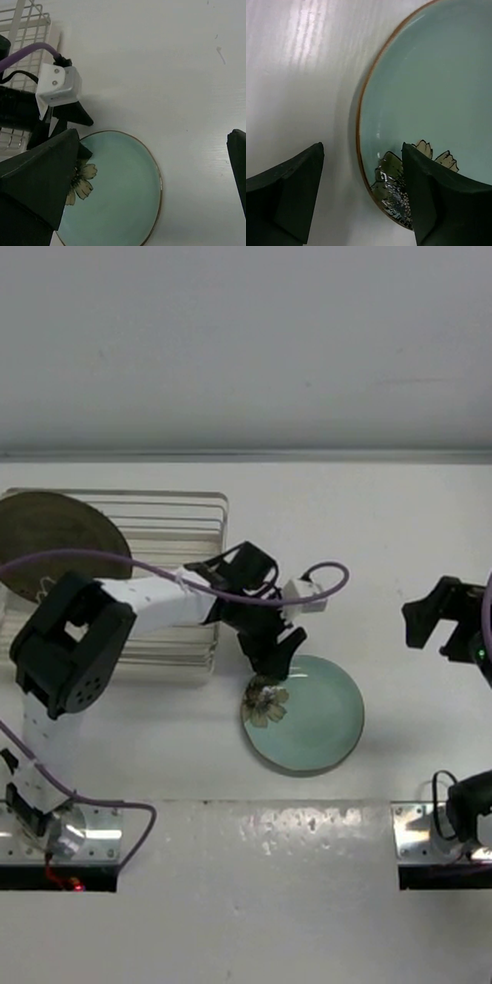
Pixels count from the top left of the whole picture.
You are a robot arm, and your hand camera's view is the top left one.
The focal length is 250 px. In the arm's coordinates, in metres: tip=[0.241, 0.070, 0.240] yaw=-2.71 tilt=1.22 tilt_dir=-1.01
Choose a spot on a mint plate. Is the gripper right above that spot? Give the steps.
Mint plate: at (117, 195)
Going straight down, the gripper lands at: (206, 164)
Offset right in the picture: about -0.143 m
Offset up in the picture: about -0.044 m
Picture right, in the arm's axes = (cos(yaw), sin(yaw)) = (cos(-2.71), sin(-2.71)) = (-0.908, -0.418)
Picture up, in the arm's axes = (-sin(yaw), cos(yaw)) = (0.418, -0.908)
Move = offset right * picture right + offset up * picture up = -0.143 * (-0.908, -0.418) + (-0.044) * (0.418, -0.908) = (0.111, 0.100) m
New position = tip + move = (0.241, 0.070) + (0.111, 0.100) = (0.352, 0.170) m
Distance to move = sqrt(0.111^2 + 0.100^2) = 0.149 m
Lined up (within 0.02 m)? 0.149 >= 0.02, so no
